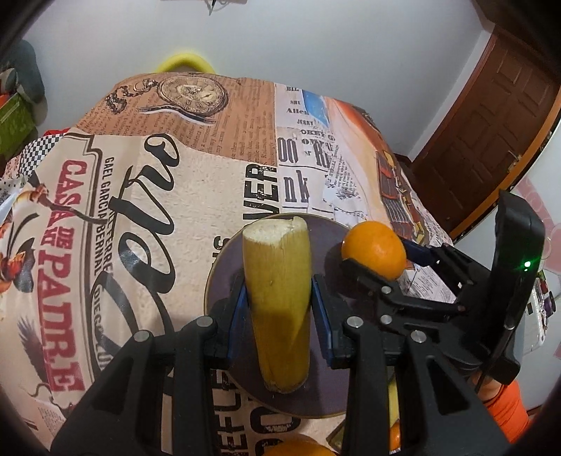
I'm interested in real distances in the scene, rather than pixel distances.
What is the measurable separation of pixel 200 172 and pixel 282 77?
107.6cm

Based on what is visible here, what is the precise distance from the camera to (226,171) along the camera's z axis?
0.25 metres

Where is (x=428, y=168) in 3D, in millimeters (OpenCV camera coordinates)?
(1434, -561, 1693)

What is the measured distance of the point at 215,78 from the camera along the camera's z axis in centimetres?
34.4

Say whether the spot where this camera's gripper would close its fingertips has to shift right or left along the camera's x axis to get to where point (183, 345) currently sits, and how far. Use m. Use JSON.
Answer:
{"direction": "left", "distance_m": 0.034}

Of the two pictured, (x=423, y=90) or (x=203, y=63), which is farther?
(x=423, y=90)

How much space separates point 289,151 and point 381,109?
1.48 meters

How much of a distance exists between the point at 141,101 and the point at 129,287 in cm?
27.2

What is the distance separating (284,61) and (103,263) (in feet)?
3.94

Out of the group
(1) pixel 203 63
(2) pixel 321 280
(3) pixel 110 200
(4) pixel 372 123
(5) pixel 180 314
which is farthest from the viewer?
(1) pixel 203 63

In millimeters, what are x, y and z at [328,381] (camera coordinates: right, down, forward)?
(38, 127, 140)

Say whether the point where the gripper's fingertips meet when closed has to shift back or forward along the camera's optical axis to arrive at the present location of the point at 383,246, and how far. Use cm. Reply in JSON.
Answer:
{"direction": "forward", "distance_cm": 3.6}

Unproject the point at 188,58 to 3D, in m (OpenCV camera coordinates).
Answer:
(-0.437, -0.787, 0.718)

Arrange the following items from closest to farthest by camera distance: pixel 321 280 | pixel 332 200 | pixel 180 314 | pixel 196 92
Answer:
pixel 321 280 < pixel 180 314 < pixel 332 200 < pixel 196 92

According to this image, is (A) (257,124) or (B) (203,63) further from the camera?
(B) (203,63)

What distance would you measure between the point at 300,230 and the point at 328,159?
0.834ft

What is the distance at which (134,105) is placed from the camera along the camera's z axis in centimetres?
22.7

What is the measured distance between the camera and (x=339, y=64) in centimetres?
97.7

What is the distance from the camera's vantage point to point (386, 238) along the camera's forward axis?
0.17 metres

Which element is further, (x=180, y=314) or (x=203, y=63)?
(x=203, y=63)

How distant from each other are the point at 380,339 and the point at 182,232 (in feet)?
0.59

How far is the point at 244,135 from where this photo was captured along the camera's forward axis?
0.30 metres

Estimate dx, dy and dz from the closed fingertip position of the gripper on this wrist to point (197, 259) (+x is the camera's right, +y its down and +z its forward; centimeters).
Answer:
(-7.2, -0.5, 4.8)

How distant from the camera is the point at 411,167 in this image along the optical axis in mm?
1880

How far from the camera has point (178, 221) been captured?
0.624 ft

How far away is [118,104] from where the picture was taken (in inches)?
8.61

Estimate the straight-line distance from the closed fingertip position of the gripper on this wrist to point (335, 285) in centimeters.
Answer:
8.5
